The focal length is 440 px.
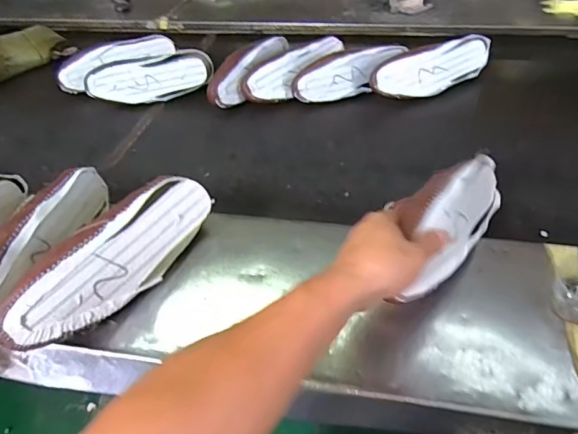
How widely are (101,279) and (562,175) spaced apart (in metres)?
0.671

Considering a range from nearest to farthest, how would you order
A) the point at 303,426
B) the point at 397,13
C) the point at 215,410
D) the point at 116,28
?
the point at 215,410 → the point at 303,426 → the point at 397,13 → the point at 116,28

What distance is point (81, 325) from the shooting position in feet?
1.621

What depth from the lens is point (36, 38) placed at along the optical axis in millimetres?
1169

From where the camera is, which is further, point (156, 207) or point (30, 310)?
point (156, 207)

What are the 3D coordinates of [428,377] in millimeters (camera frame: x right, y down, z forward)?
(137, 157, 428)

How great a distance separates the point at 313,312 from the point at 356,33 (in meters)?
0.936

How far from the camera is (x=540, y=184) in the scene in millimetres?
672

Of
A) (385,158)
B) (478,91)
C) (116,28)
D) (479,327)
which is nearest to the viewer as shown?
(479,327)

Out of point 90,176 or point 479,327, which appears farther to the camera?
point 90,176

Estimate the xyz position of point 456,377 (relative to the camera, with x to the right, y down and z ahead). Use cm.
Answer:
(16.4, 15.6, 42.3)

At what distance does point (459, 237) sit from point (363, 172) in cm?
27.9

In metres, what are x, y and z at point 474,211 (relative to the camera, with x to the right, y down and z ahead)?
(0.216, -0.007, 0.505)

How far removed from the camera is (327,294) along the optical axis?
0.351m

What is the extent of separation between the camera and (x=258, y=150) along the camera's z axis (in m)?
0.809

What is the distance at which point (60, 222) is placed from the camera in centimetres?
56.0

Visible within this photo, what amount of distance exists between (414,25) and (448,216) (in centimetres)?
78.2

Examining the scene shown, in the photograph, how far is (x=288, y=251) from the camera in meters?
0.571

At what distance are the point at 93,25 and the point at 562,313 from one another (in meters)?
1.311

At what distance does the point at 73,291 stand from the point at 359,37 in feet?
2.964

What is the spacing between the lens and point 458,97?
88.6 cm

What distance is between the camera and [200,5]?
52.10 inches

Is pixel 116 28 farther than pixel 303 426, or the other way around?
pixel 116 28
